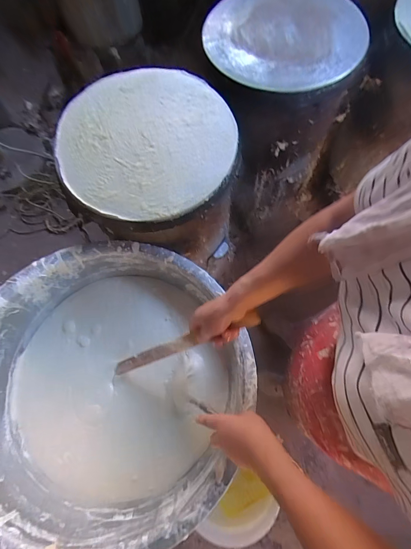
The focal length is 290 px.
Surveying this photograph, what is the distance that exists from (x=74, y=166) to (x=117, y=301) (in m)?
0.303

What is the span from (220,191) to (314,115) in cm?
34.6

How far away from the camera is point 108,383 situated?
626 mm

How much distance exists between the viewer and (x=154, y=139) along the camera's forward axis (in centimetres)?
57.9

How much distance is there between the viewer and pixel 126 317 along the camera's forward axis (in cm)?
66.9

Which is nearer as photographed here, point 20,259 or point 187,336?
point 187,336

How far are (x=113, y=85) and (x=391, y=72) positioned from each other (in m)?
0.674

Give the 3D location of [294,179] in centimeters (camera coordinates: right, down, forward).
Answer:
(27.9, -29.7, 90.5)

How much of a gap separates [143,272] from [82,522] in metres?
0.483

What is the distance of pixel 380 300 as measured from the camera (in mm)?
271

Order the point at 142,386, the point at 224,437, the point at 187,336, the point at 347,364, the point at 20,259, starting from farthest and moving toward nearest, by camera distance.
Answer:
the point at 20,259 → the point at 142,386 → the point at 187,336 → the point at 224,437 → the point at 347,364

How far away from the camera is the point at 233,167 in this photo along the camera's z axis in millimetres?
574

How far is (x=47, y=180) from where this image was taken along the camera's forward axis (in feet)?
4.928

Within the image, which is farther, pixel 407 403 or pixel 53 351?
pixel 53 351

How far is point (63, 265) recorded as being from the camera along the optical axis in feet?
2.024

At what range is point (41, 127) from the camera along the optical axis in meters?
1.563

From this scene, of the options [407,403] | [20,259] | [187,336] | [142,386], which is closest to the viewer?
[407,403]

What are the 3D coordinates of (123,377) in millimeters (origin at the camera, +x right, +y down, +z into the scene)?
(-178, 224, 628)

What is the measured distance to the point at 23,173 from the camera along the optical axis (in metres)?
1.451

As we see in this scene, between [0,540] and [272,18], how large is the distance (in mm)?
1092

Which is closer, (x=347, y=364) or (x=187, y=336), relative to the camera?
(x=347, y=364)

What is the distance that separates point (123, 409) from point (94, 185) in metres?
0.460

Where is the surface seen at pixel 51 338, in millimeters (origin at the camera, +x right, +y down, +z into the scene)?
(-350, 145, 658)
